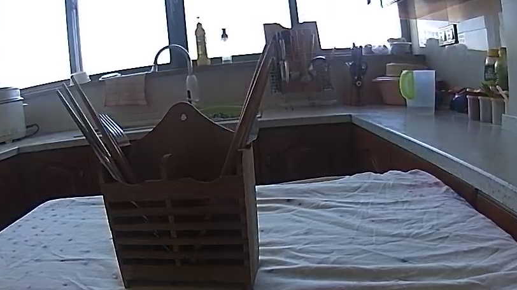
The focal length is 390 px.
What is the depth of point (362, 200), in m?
0.588
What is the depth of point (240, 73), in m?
1.928
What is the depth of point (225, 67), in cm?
193.1
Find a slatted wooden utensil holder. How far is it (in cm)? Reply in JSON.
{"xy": [183, 226], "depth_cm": 37.2}
